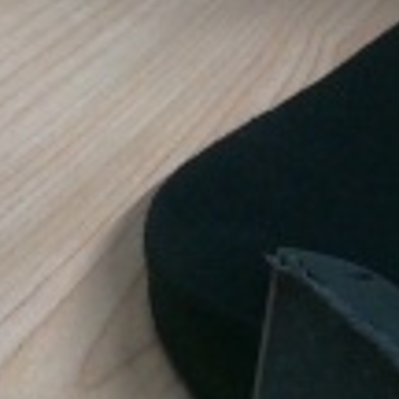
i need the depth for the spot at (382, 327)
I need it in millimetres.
86 millimetres
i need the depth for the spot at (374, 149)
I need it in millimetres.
207 millimetres
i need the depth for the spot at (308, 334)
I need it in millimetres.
95 millimetres
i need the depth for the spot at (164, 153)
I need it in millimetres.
184 millimetres
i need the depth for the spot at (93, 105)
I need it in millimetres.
185 millimetres
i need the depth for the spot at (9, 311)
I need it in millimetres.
142 millimetres
